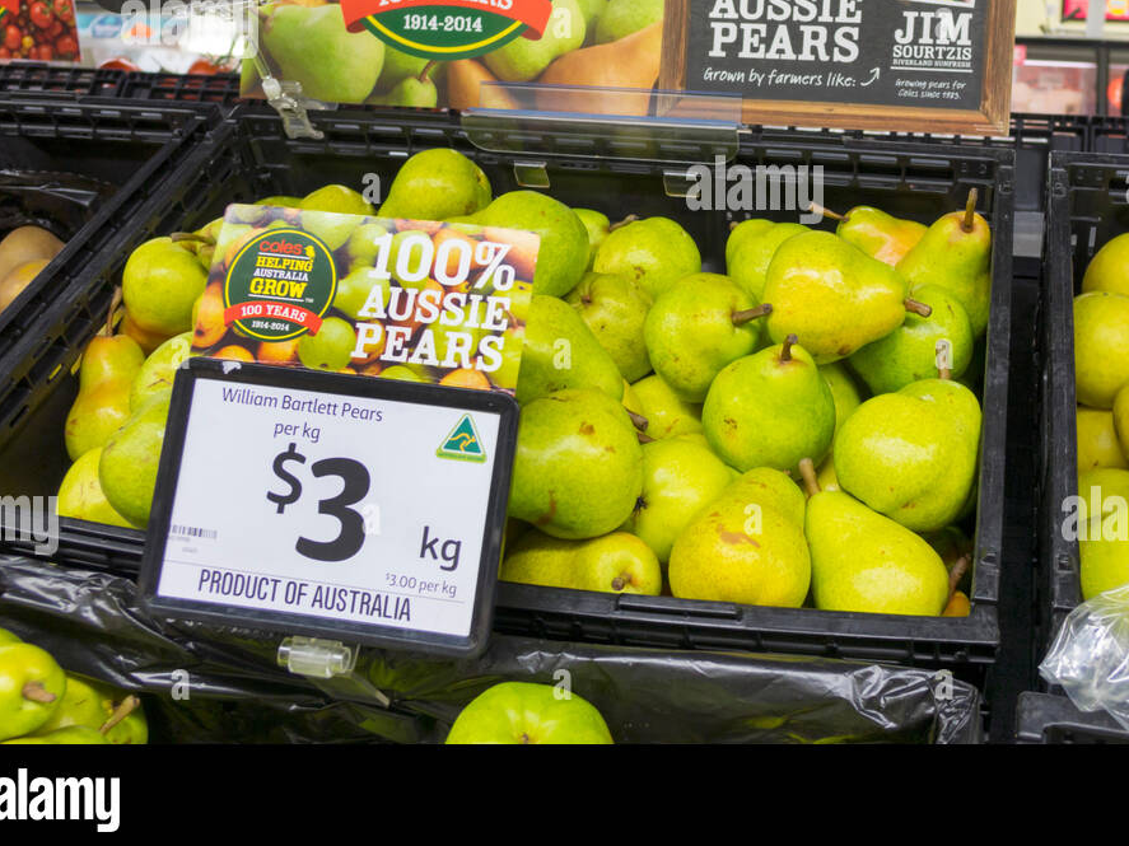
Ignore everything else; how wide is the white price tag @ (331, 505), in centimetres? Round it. 14
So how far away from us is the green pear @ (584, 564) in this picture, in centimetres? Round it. 63
